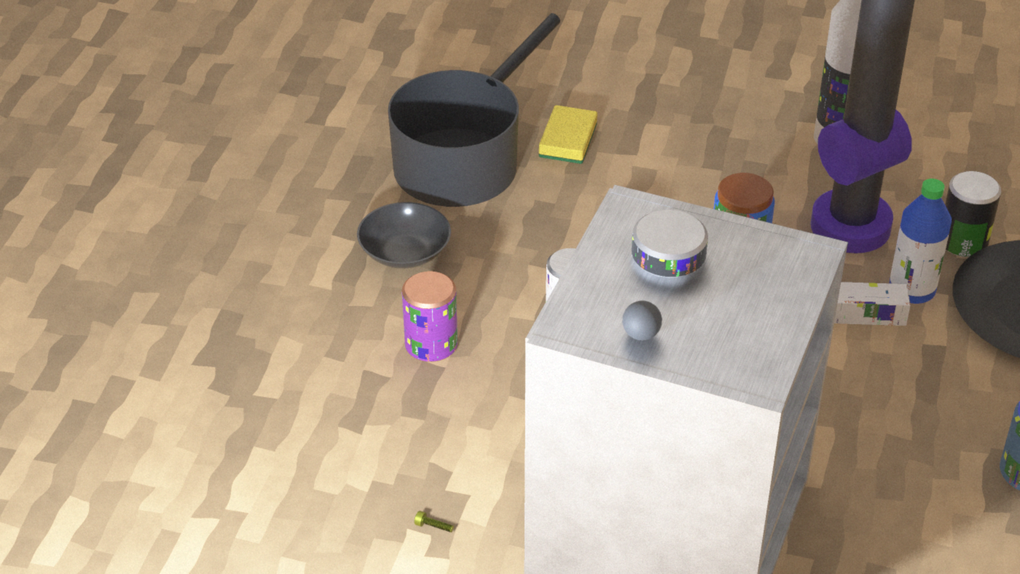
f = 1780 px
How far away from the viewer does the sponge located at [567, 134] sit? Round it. around 2.8 m
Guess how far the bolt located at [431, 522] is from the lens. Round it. around 2.2 m
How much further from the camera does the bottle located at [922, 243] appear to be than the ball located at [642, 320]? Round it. around 0.6 m
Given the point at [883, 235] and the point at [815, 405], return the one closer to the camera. the point at [815, 405]
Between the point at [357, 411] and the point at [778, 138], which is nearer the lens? the point at [357, 411]
